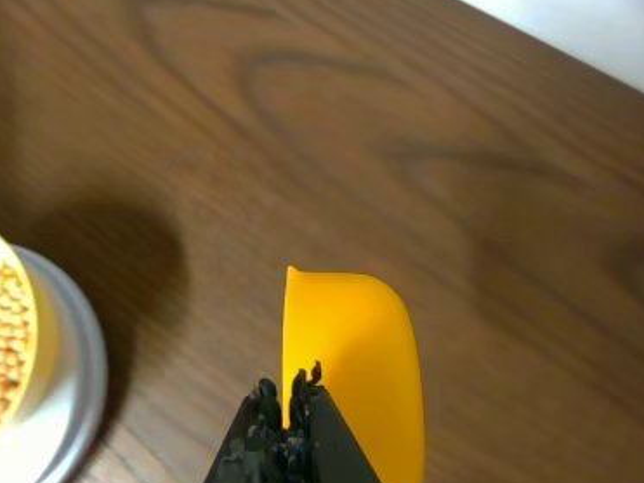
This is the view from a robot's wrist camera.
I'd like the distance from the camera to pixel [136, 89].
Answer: ~34.4 centimetres
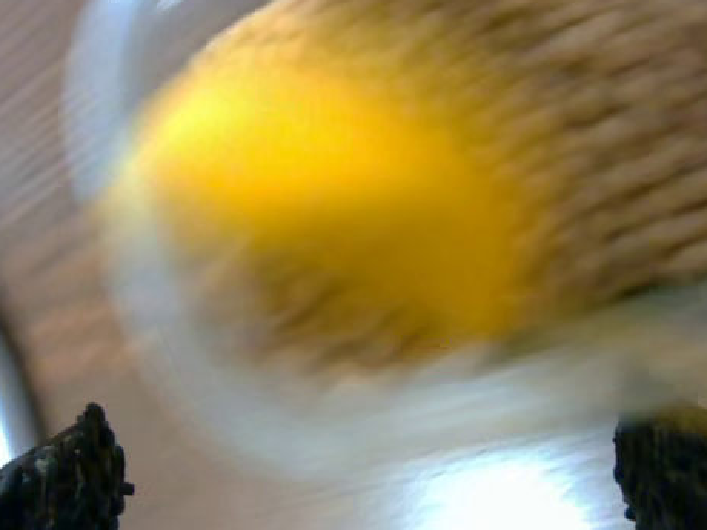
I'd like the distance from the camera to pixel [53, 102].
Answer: ~21.6 centimetres
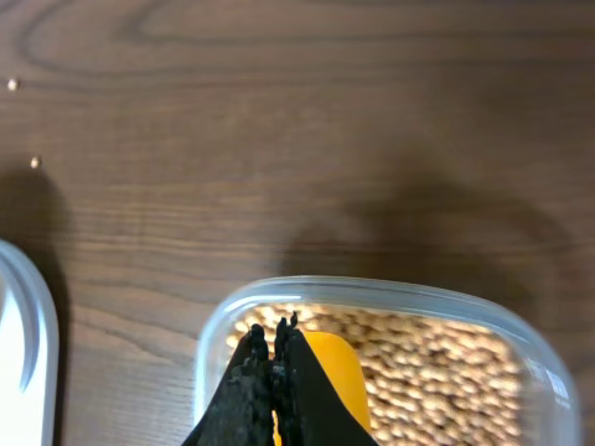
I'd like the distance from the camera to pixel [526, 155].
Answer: ~23.2 centimetres
